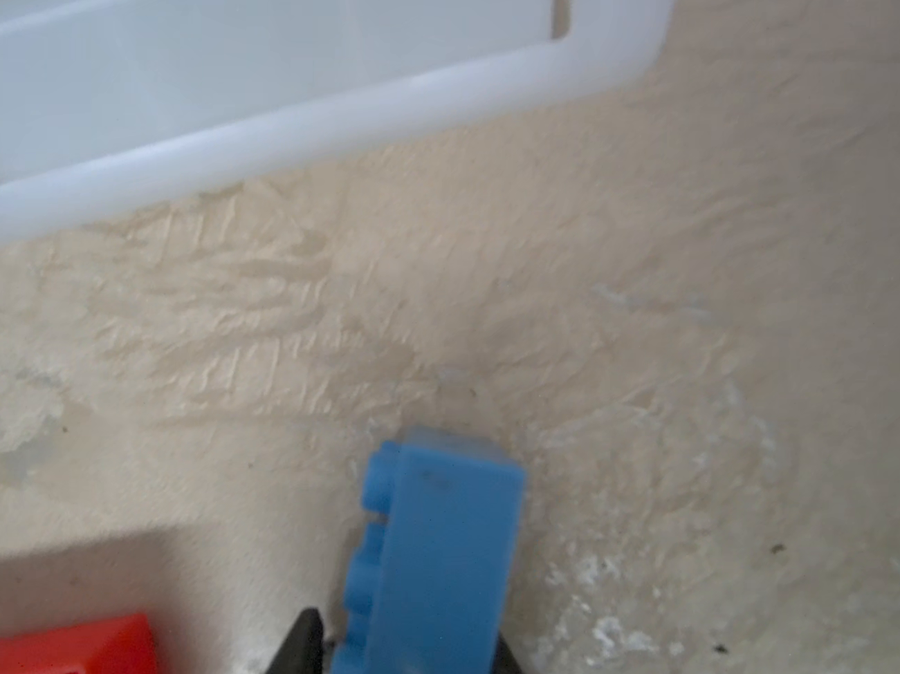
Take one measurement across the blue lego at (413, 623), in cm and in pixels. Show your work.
Actual size ≈ 2.5 cm
Edge pixels: (347, 611), (497, 639)
Size in the image = √((497 − 347)² + (639 − 611)²) = 153 px
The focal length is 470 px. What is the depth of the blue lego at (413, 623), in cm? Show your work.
Depth = focal length × actual size ÷ size in the image = 470 × 2.5 ÷ 153 = 7.7 cm
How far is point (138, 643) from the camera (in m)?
0.098
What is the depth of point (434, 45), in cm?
6.6
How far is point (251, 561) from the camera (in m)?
0.105
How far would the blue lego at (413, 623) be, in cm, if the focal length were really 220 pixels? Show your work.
Depth = focal length × actual size ÷ size in the image = 220 × 2.5 ÷ 153 = 3.6 cm
